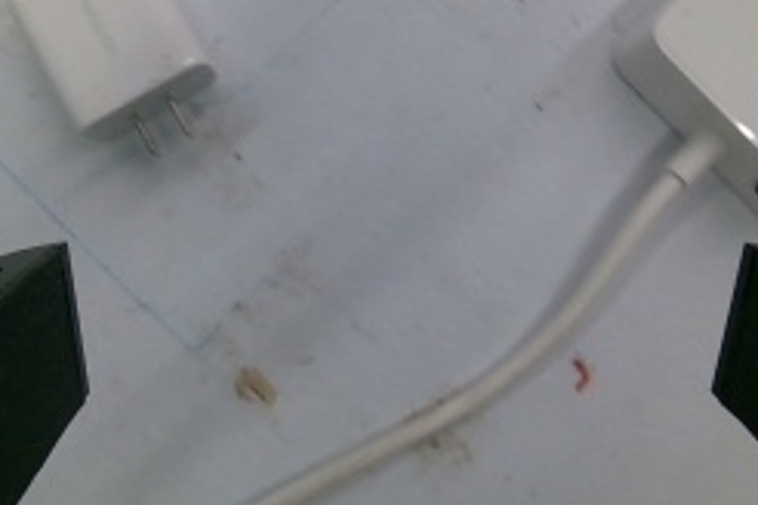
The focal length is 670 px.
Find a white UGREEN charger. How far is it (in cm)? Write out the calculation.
Position in the image: (115, 38)
Edge pixels: (58, 86), (182, 18)
Span in pixels = sqrt((182 - 58)^2 + (86 - 18)^2) = 141 px
Physical span: about 4.7 cm
Depth = focal length * physical span / span in pixels = 670 * 4.7 / 141 = 22.3 cm
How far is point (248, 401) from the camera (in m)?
0.23
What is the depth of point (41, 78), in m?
0.23
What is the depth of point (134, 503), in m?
0.23
